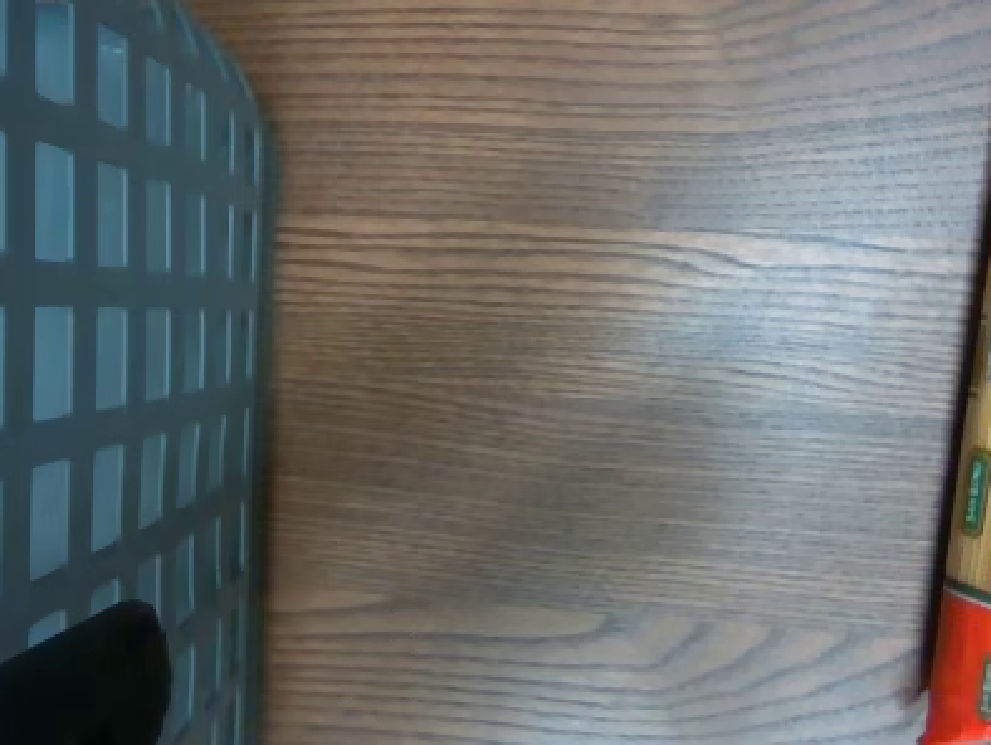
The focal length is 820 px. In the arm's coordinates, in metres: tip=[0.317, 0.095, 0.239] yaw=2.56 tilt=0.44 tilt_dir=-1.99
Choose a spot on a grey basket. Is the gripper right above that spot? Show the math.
Grey basket: pixel (21, 202)
Spot straight below the gripper: (625, 429)
Gap right in the image ≈ -0.139 m
Gap up in the image ≈ 0.067 m
Image right, in the arm's axes = (cos(yaw), sin(yaw)) = (cos(2.56), sin(2.56)) = (-0.836, 0.549)
Image up, in the arm's axes = (-sin(yaw), cos(yaw)) = (-0.549, -0.836)
Move = gap right × image right + gap up × image up = -0.139 × (-0.836, 0.549) + 0.067 × (-0.549, -0.836) = (0.079, -0.132) m
Goal = tip + move = (0.317, 0.095) + (0.079, -0.132) = (0.396, -0.037) m
Length of the move = √(0.079² + (-0.132)²) = 0.154 m
Lined up (within 0.02 m)? 0.154 ≥ 0.02, so no
